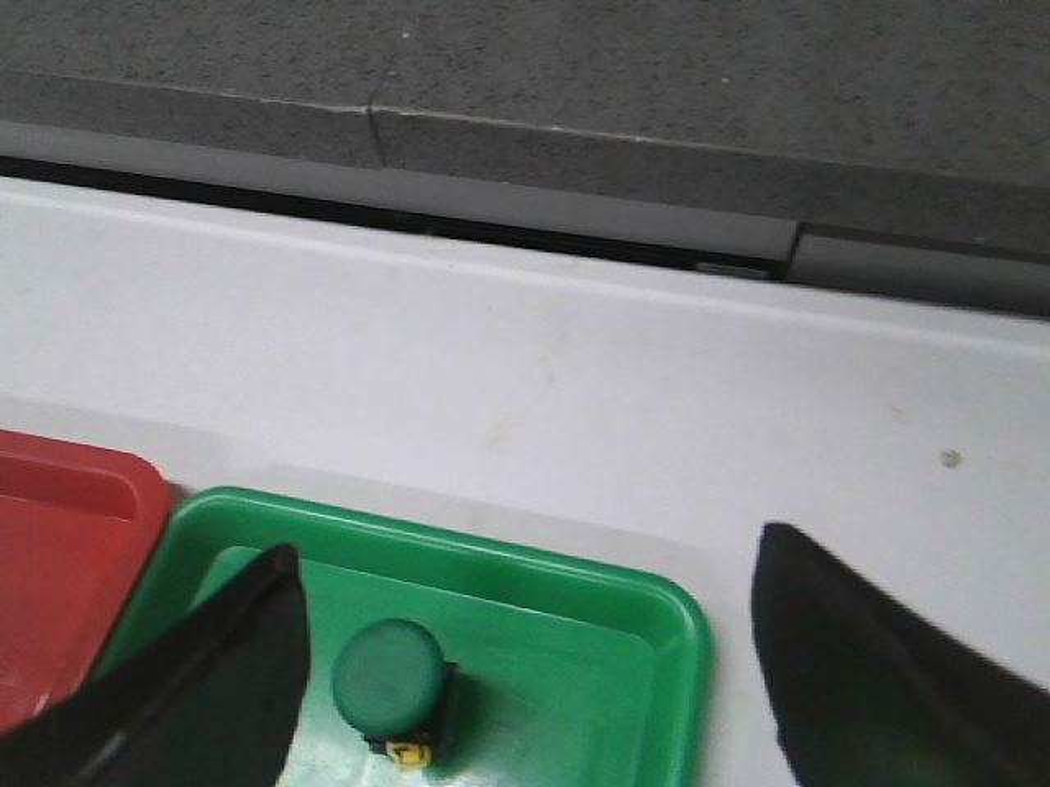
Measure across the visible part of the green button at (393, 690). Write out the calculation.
True size ~ 4.0 cm
Endpoints: (331, 675), (444, 702)
Apparent size = sqrt((444 - 331)**2 + (702 - 675)**2) = 116 px
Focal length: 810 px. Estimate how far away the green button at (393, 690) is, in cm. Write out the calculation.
Depth = focal length * true size / apparent size = 810 * 4.0 / 116 = 27.9 cm
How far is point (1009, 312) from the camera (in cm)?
43.5
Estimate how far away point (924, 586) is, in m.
0.36
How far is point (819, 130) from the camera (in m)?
0.38
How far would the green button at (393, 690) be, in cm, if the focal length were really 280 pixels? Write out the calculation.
Depth = focal length * true size / apparent size = 280 * 4.0 / 116 = 9.7 cm
